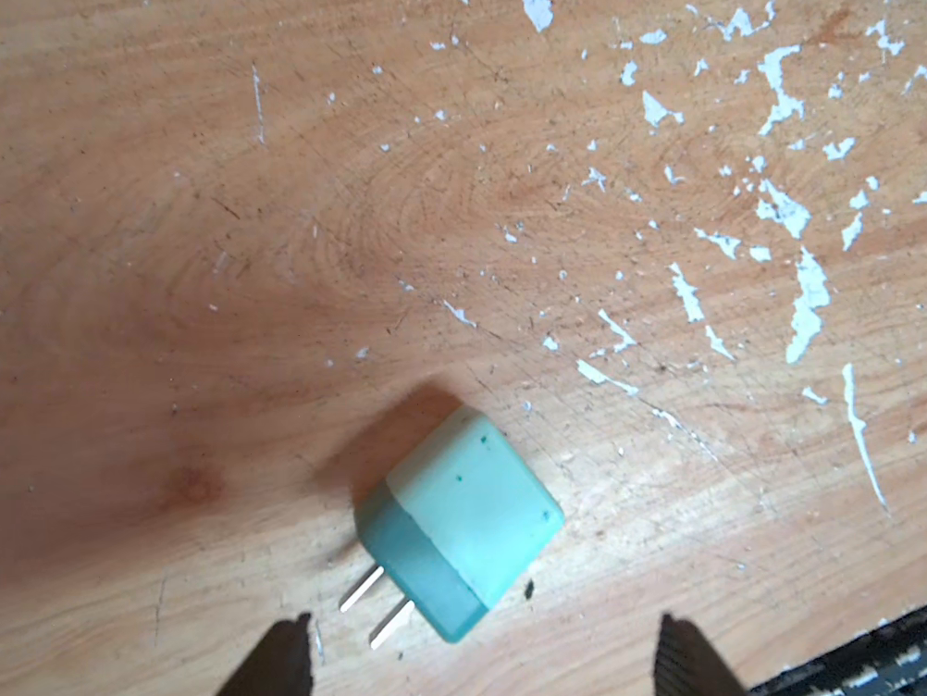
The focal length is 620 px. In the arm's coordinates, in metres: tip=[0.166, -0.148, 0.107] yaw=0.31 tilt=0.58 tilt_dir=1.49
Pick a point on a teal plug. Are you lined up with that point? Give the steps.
Teal plug: pixel (462, 516)
Where the gripper would land: (411, 519)
Gap right in the picture ≈ 0.013 m
Gap up in the picture ≈ 0.000 m
Picture right, in the arm's axes = (cos(yaw), sin(yaw)) = (cos(0.31), sin(0.31)) = (0.952, 0.305)
Picture up, in the arm's axes = (-sin(yaw), cos(yaw)) = (-0.305, 0.952)
Move = gap right × picture right + gap up × picture up = 0.013 × (0.952, 0.305) + 0.000 × (-0.305, 0.952) = (0.012, 0.004) m
New position = tip + move = (0.166, -0.148) + (0.012, 0.004) = (0.178, -0.144) m
Length of the move = √(0.012² + 0.004²) = 0.013 m
Lined up (within 0.02 m)? 0.013 < 0.02, so yes
